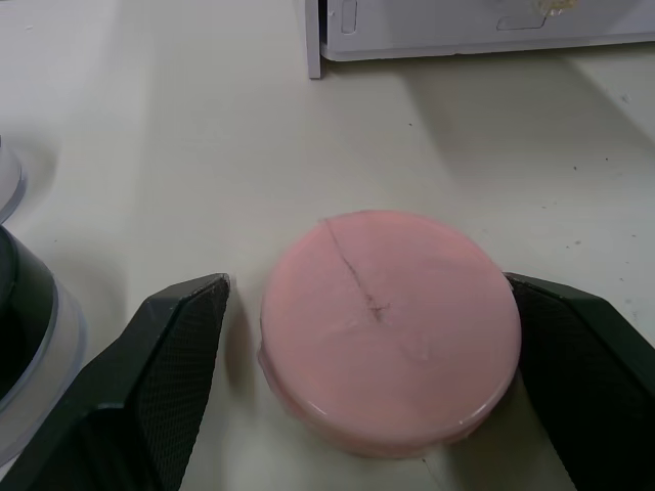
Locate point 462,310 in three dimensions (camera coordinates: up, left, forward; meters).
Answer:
(-0.014, -0.028, 0.082)

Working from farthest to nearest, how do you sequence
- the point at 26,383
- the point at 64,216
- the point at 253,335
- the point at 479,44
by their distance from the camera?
1. the point at 479,44
2. the point at 64,216
3. the point at 253,335
4. the point at 26,383

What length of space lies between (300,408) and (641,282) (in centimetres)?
9.4

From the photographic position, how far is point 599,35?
0.159m

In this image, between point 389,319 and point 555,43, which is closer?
point 389,319

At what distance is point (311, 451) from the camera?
83 millimetres

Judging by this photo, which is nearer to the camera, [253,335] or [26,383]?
[26,383]

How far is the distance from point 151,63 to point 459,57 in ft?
0.435

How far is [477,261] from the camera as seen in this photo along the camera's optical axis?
0.289 ft

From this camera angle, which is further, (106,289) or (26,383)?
(106,289)

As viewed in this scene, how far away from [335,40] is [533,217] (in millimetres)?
92

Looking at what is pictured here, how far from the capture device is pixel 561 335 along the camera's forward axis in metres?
0.071

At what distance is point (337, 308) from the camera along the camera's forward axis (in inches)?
3.25

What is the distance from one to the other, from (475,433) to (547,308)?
32mm

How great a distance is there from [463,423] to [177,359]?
0.165ft

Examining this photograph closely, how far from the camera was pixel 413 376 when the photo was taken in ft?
0.243

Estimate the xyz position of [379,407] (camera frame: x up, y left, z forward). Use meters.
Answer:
(-0.030, -0.010, 0.072)

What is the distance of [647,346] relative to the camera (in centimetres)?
6.3

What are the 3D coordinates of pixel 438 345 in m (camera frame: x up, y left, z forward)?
(-0.020, -0.022, 0.078)

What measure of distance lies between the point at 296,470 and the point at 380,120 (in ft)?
0.377

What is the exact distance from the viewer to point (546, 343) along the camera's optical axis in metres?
0.075

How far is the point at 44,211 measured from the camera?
0.400ft

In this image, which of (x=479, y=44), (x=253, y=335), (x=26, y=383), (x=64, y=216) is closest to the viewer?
(x=26, y=383)
